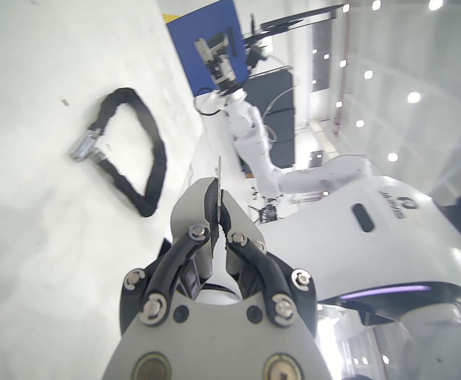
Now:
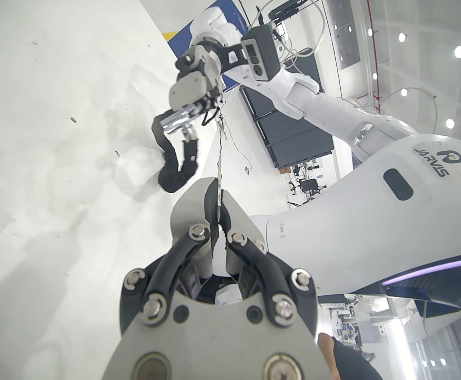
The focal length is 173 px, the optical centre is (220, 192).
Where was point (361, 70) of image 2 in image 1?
[328, 96]
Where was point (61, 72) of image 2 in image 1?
[56, 44]
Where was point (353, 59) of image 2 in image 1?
[323, 85]
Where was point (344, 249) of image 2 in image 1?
[314, 266]
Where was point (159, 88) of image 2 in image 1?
[154, 80]
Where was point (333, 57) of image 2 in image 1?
[306, 79]
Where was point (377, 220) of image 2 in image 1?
[344, 245]
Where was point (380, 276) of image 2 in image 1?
[341, 292]
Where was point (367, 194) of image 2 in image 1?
[337, 221]
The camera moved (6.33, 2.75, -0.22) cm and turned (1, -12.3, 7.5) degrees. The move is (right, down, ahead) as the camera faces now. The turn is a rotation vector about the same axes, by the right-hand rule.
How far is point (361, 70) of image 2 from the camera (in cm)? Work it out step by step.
In image 1: (328, 96)
Lens distortion: too large to triangulate
Estimated depth ≈ 517.1 cm
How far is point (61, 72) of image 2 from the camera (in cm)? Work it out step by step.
In image 1: (56, 44)
Lens distortion: too large to triangulate
Estimated depth ≈ 26.3 cm
